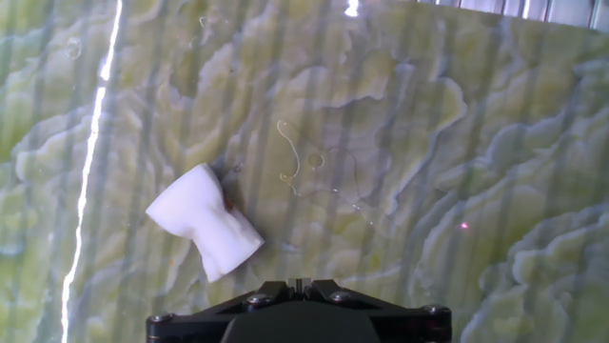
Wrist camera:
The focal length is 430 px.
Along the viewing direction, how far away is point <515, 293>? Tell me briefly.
Looking through the camera, point <515, 293> is about 0.411 meters away.
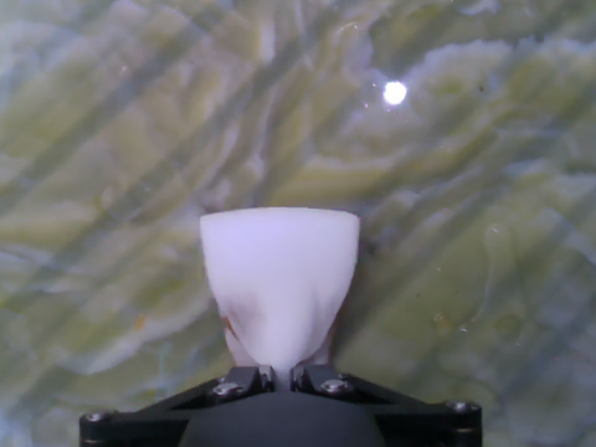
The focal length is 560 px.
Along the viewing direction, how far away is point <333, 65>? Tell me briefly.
Looking through the camera, point <333, 65> is about 0.277 meters away.
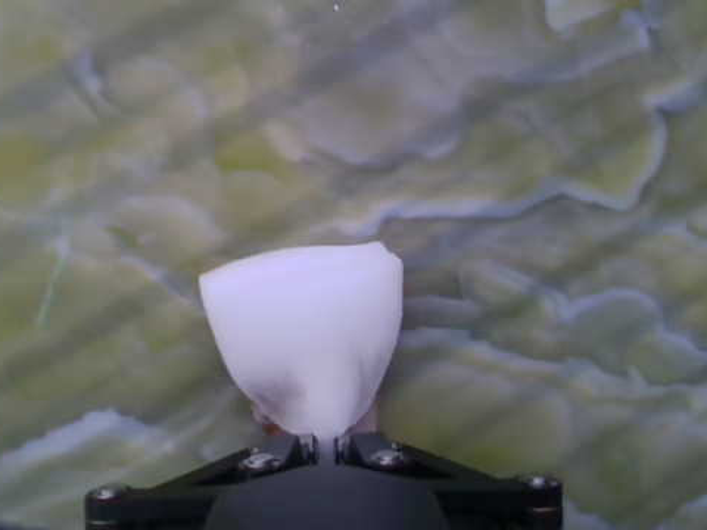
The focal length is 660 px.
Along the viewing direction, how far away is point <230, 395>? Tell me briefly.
Looking through the camera, point <230, 395> is about 0.261 meters away.
